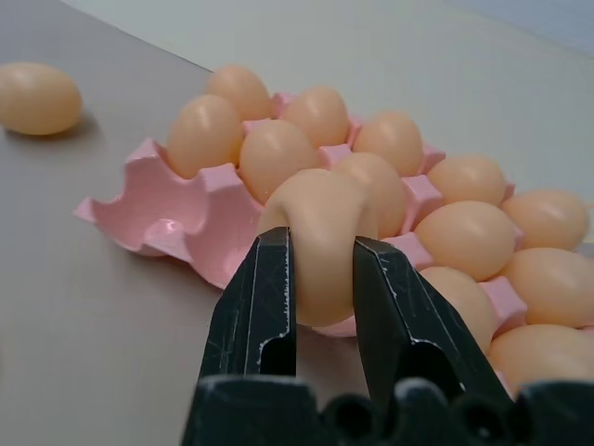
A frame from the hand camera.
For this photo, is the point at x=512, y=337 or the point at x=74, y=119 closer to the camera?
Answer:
The point at x=512, y=337
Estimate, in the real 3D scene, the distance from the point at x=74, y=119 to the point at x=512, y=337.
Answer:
Approx. 25.3 cm
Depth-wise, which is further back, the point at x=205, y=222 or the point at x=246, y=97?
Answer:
The point at x=246, y=97
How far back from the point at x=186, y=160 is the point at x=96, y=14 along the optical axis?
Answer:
Approx. 16.9 cm
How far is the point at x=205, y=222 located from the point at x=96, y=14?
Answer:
Approx. 31.1 cm
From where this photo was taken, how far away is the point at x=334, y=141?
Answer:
Approx. 21.4 cm
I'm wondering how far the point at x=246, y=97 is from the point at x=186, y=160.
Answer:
Approx. 6.1 cm
